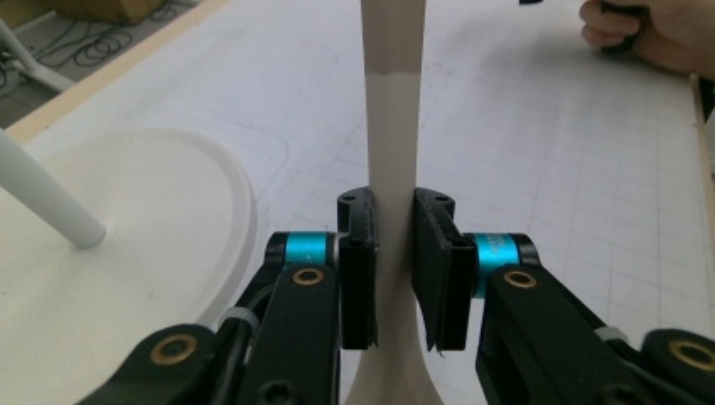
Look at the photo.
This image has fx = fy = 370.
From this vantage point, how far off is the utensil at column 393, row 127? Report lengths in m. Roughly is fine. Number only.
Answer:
0.09
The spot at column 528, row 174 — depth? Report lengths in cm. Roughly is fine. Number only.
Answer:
26
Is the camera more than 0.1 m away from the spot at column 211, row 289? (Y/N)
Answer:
Y.
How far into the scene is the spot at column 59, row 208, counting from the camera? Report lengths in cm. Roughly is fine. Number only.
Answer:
20
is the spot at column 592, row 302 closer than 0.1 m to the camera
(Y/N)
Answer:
N.
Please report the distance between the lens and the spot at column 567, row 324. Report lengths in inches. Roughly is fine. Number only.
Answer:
2
